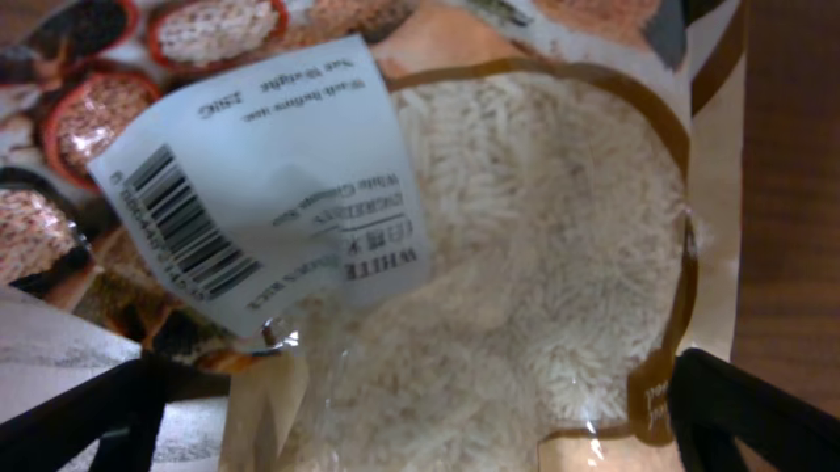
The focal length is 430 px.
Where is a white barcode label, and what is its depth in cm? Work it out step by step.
Location: (264, 197)
Edge pixels: (135, 242), (406, 152)
Apparent span = √((406 - 135)² + (242 - 152)²) = 286 px
Actual span ≈ 4.5 cm
Depth = focal length × actual span / apparent span = 430 × 4.5 / 286 = 6.8 cm
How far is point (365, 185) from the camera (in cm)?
6.7
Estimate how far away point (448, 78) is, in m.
0.07
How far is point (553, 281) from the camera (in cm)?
8.7
